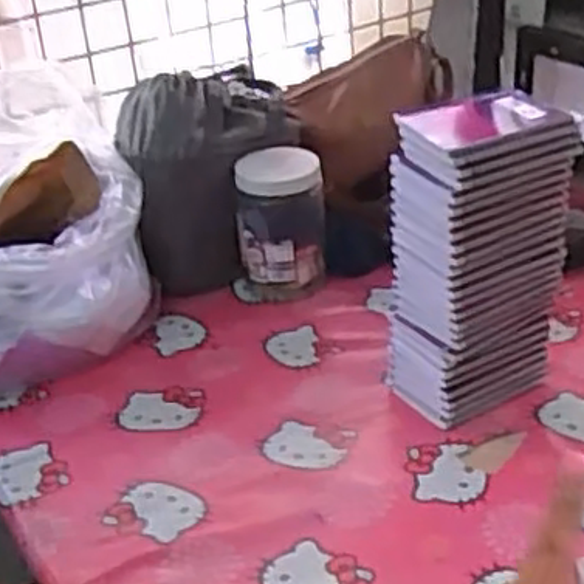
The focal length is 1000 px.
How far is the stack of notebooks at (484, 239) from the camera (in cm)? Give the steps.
Edges: (495, 91), (446, 427)
Real span ~ 31.6 cm
Apparent span = sqrt((495 - 446)**2 + (427 - 91)**2) = 340 px
Depth = focal length * real span / apparent span = 1000 * 31.6 / 340 = 92.9 cm
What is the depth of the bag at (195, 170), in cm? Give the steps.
Edges: (188, 71), (188, 296)
Real span ~ 26.7 cm
Apparent span = 296 - 71 = 225 px
Depth = focal length * real span / apparent span = 1000 * 26.7 / 225 = 118.7 cm
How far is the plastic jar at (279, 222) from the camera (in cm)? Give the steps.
Edges: (277, 147), (284, 297)
Real span ~ 17.4 cm
Apparent span = sqrt((284 - 277)**2 + (297 - 147)**2) = 150 px
Depth = focal length * real span / apparent span = 1000 * 17.4 / 150 = 116.0 cm
